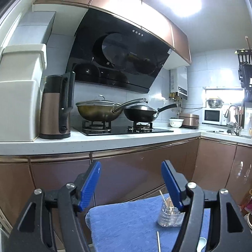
Q1. How far do you reckon the surface at [96, 40] is from the holder located at [168, 215]?
A1. 1.082 metres.

Q2. For the surface at [188, 107] and the holder located at [168, 215], which is farther from the camera?
A2. The surface at [188, 107].

Q3. What's the depth to the surface at [65, 121]?
A3. 0.426 metres.

